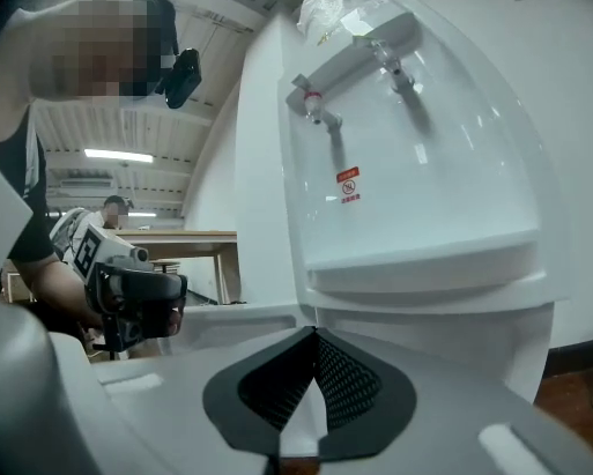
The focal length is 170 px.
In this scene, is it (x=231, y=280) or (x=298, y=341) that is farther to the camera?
(x=231, y=280)

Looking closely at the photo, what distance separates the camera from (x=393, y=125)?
177mm

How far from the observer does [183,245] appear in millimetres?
1217

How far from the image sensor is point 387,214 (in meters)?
0.189

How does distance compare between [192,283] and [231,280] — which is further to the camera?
[192,283]

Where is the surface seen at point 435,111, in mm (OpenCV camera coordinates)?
(150, -145, 136)

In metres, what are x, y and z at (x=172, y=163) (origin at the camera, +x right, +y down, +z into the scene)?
(-2.663, -1.572, 3.273)

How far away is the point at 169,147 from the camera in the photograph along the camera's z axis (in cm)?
289.5

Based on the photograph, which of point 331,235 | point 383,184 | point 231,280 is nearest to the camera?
point 383,184

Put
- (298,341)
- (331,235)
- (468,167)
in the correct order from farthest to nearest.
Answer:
1. (331,235)
2. (468,167)
3. (298,341)

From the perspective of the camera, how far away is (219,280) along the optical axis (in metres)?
2.058

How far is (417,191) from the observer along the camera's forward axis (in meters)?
0.161

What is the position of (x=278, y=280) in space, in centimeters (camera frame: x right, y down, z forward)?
(-7.3, 16.5, 66.7)

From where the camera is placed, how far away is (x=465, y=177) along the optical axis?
12.1cm

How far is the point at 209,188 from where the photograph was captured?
2383mm

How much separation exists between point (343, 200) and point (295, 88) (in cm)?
23.5

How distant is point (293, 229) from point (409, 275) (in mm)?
181

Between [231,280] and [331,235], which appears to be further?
[231,280]

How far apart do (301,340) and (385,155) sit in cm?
21.7

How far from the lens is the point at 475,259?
94 millimetres

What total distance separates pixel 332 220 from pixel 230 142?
2079 mm

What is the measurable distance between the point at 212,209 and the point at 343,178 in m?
2.341

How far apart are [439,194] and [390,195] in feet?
0.186
